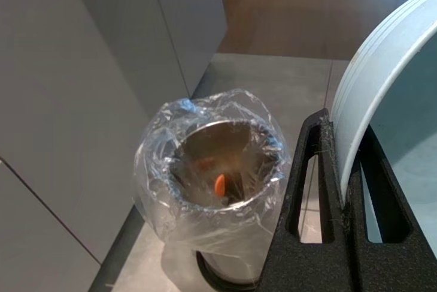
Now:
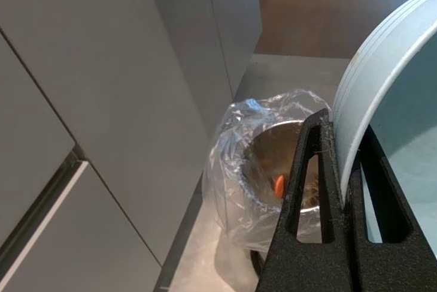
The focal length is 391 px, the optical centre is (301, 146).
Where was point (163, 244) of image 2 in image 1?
[102, 242]
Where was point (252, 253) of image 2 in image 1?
[196, 252]
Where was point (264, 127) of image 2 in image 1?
[198, 126]
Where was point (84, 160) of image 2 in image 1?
out of view
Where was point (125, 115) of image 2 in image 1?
[48, 115]
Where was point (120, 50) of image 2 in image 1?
[38, 51]
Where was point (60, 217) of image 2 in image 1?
out of view
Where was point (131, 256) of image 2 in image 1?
[60, 254]
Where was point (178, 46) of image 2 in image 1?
[115, 46]
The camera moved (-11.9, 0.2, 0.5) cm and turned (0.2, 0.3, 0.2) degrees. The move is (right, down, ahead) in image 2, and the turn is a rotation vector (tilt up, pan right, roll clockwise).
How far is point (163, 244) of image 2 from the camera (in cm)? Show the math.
Same point in image 1: (102, 242)
Lens distortion: small
Corrected for the turn = (102, 242) rotated by (-0.2, -0.3, -0.2) degrees = (100, 244)
Parallax in x = 100 - 163 = -63 px
Pixels from centre = 100 - 301 = -201 px
Depth = (focal length · move right - pixels from centre · move ahead) / parallax = (391 · (-11.9) - (-201) · 0.5) / (-63) = (-4652.9 - (-100.5)) / (-63) = -4552.4 / (-63) = 72.3 cm
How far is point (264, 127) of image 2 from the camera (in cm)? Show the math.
Same point in image 1: (198, 126)
Lens distortion: small
Corrected for the turn = (198, 126) rotated by (-0.2, -0.3, -0.2) degrees = (196, 128)
Parallax in x = 196 - 264 = -68 px
Pixels from centre = 196 - 301 = -105 px
Depth = (focal length · move right - pixels from centre · move ahead) / parallax = (391 · (-11.9) - (-105) · 0.5) / (-68) = (-4652.9 - (-52.5)) / (-68) = -4600.4 / (-68) = 67.7 cm
